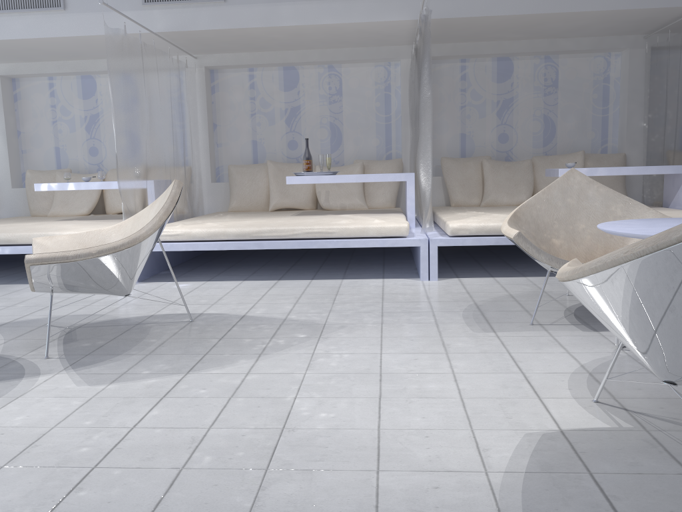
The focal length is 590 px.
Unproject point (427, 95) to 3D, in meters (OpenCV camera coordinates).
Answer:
(0.59, -1.10, 4.06)

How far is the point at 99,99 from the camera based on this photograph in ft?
20.9

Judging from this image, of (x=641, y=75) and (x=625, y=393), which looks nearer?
(x=625, y=393)

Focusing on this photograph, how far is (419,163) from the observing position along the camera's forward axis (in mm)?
4133

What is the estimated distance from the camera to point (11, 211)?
6417mm

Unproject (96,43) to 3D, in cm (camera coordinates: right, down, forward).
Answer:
(-224, -194, 541)

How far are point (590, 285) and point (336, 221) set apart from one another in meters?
3.10

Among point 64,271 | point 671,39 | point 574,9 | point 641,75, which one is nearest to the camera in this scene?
point 64,271

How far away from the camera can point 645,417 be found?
1.81 metres

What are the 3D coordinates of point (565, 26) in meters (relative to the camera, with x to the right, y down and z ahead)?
(1.99, -2.04, 5.26)

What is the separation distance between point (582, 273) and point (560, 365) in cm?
94

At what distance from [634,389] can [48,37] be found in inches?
207

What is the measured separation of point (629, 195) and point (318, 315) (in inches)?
162

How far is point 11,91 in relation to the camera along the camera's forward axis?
6407mm

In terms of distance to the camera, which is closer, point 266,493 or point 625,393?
point 266,493

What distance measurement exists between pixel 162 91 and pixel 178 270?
157 centimetres

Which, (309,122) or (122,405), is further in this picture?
(309,122)

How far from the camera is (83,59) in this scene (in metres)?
6.08

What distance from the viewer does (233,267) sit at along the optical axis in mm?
4995

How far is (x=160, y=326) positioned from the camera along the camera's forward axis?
309 cm

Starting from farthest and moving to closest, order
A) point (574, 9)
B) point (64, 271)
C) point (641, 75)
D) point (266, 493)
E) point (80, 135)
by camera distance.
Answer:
1. point (80, 135)
2. point (641, 75)
3. point (574, 9)
4. point (64, 271)
5. point (266, 493)

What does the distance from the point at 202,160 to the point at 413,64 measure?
93.1 inches

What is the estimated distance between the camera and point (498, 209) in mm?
5389
